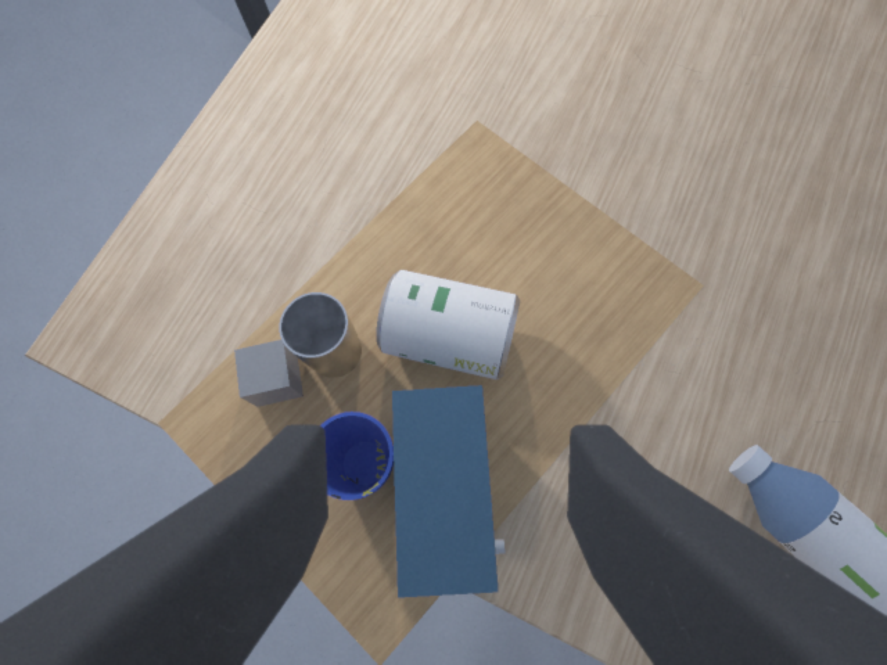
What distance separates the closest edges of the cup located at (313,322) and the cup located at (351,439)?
4.6 cm
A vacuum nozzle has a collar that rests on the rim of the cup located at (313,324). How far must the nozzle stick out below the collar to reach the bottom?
7.5 cm
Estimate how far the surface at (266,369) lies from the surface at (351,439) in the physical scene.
9.3 cm
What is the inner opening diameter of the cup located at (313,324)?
5.2 cm
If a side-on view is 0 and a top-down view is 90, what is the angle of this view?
72°
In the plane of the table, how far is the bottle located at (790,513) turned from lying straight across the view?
47°
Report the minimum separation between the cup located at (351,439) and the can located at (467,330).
6.1 cm
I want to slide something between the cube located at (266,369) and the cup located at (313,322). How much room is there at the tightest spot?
0.8 cm
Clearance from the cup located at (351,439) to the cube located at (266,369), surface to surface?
5.3 cm
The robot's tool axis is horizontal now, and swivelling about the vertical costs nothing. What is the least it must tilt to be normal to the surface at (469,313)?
89°
